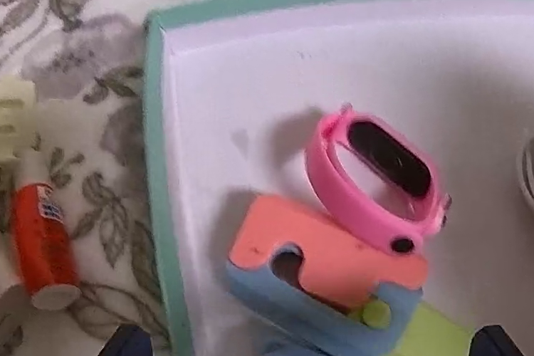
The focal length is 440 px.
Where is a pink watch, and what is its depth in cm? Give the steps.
Position in the image: (399, 164)
Endpoints: (313, 135), (437, 232)
Size in the image = √((437 - 313)² + (232 - 135)²) = 157 px
True size ≈ 5.7 cm
Distance from the camera = focal length × true size / size in the image = 440 × 5.7 / 157 = 16.0 cm
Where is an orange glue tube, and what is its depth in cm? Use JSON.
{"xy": [46, 263], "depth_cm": 14.8}
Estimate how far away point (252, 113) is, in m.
0.196
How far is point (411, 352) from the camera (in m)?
0.150
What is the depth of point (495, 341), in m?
0.092
